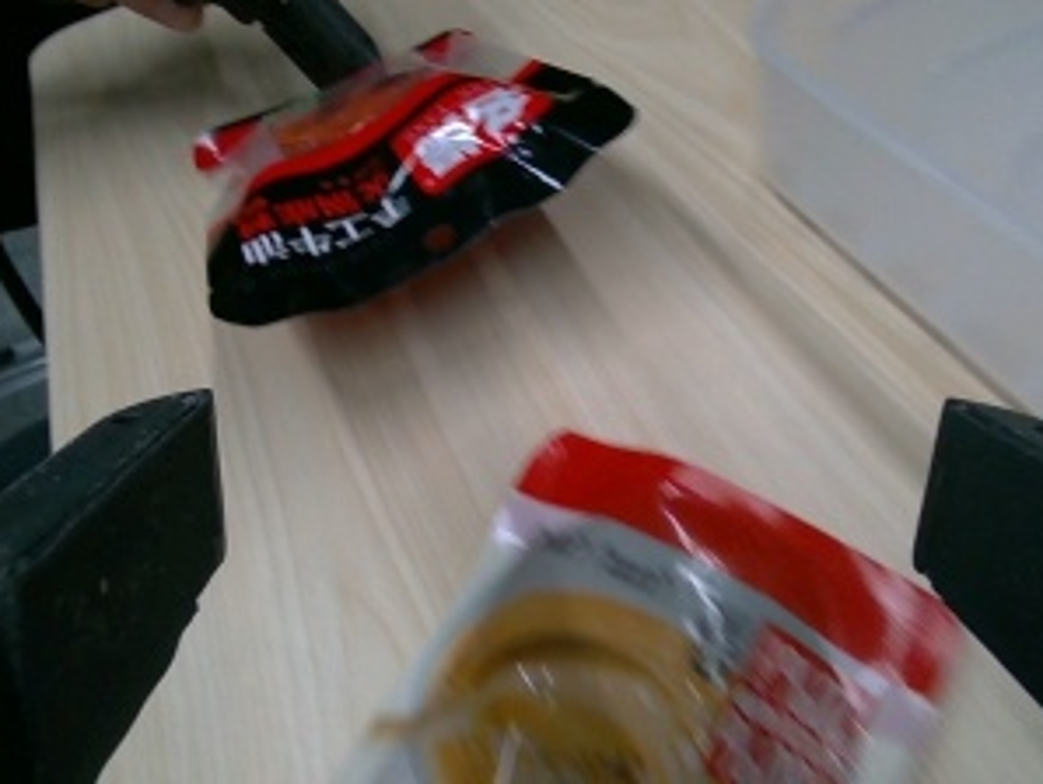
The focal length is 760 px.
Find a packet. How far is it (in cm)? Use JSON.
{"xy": [372, 173], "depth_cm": 22.0}
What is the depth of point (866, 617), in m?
0.14
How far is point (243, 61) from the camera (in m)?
0.34
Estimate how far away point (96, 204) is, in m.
0.30
